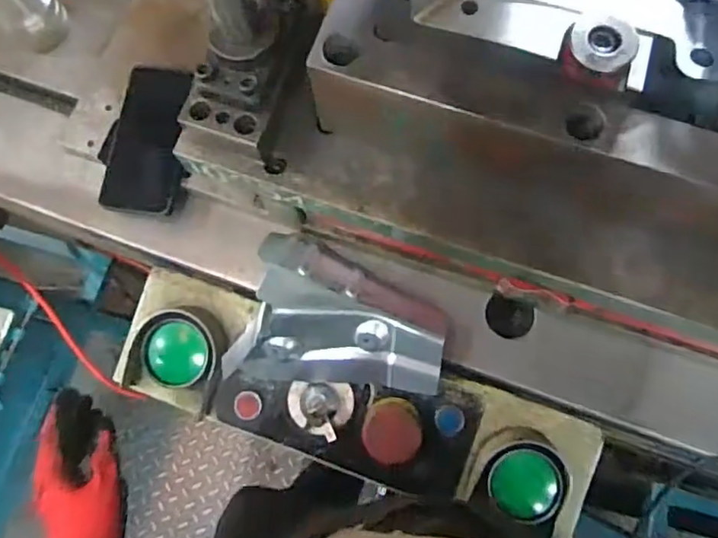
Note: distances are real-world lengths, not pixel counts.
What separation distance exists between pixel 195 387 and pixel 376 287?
21.5 centimetres

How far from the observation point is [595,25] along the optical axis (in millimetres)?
382

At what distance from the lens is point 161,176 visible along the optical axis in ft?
2.03

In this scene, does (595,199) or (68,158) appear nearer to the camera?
(595,199)

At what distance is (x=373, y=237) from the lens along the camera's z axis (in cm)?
59.5

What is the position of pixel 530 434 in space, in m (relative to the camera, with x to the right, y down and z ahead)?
(0.170, 0.161, 0.598)

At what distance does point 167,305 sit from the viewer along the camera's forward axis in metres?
0.63

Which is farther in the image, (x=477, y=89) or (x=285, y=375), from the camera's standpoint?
(x=285, y=375)

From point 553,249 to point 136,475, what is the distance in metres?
1.11

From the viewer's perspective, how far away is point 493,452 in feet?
1.97

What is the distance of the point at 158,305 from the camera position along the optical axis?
0.63 meters

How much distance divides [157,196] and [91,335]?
56.9 centimetres

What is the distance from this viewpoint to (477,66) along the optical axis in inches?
16.83

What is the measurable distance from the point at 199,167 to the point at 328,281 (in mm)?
162

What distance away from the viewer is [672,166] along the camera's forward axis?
1.301 feet

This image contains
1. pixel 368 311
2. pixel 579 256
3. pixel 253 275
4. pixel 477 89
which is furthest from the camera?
pixel 253 275

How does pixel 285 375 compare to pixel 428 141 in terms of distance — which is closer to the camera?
pixel 428 141

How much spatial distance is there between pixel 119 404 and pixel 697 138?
1.20m

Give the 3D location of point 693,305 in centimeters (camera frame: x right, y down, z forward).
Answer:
(27.1, 2.8, 48.1)

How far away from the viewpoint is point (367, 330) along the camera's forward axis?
0.58m

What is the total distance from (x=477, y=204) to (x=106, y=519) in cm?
38.9

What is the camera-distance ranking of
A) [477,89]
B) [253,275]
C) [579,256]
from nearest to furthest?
[477,89] < [579,256] < [253,275]

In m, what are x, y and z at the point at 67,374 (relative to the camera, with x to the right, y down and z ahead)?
(-0.520, 0.184, 1.072)
